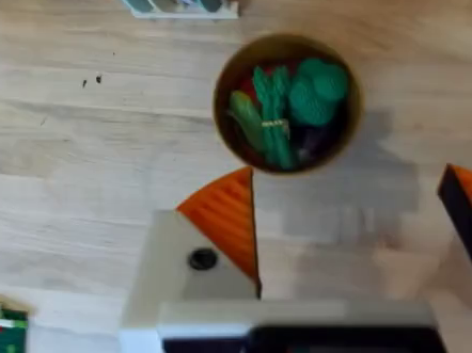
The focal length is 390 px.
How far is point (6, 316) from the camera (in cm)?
49.2
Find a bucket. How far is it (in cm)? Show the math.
Position in the image: (273, 49)
Edge pixels: (214, 104), (361, 104)
Size in pixels = 361 − 214 = 147 px
True size ≈ 13.7 cm
Distance from the camera = focal length × true size ÷ size in pixels = 390 × 13.7 ÷ 147 = 36.3 cm
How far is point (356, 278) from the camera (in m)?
0.445
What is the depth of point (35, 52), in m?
0.489
